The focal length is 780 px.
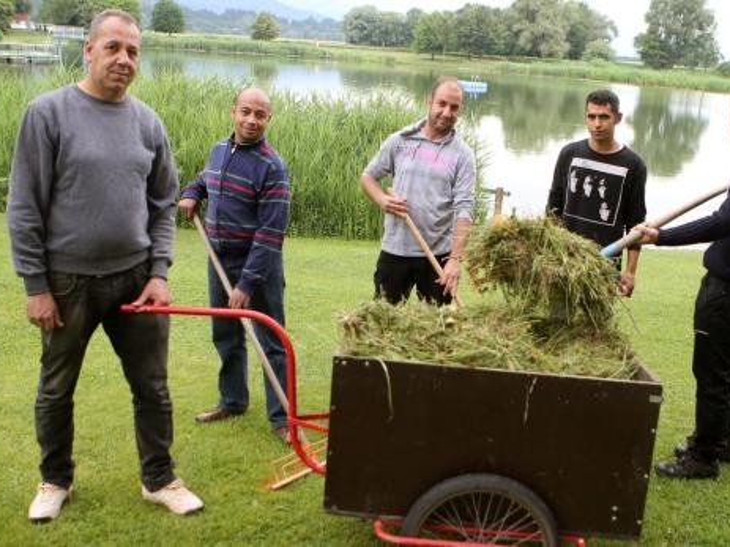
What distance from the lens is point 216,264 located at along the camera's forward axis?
12.5 feet

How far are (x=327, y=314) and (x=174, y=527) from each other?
342 centimetres

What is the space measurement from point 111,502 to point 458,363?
179 centimetres

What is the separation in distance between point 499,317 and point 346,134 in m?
8.78

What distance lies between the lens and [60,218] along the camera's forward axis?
9.98 ft

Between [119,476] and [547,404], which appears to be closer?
[547,404]

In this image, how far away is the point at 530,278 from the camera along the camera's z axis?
3222 millimetres

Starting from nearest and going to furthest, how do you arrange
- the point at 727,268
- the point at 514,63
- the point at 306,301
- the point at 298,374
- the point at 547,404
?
1. the point at 547,404
2. the point at 727,268
3. the point at 298,374
4. the point at 306,301
5. the point at 514,63

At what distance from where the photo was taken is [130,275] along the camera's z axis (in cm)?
324

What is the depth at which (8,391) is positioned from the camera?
470cm

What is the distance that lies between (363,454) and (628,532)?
987 millimetres

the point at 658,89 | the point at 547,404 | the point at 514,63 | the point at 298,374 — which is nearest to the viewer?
the point at 547,404

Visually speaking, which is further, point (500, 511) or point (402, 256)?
point (402, 256)

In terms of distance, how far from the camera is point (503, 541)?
3.36 metres

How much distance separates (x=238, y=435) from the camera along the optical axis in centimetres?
426

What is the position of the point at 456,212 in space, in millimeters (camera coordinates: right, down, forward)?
(497, -334, 4239)

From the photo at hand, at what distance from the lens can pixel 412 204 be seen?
4.27 metres

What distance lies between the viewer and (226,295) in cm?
413

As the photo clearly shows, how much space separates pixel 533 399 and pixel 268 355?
6.22ft

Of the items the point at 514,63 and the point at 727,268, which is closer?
the point at 727,268

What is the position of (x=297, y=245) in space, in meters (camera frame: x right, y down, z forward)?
(-0.86, -0.36, 10.11)

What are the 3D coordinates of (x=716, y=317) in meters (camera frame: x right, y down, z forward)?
(1.72, 0.22, 3.74)

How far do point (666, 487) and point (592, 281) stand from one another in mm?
1421
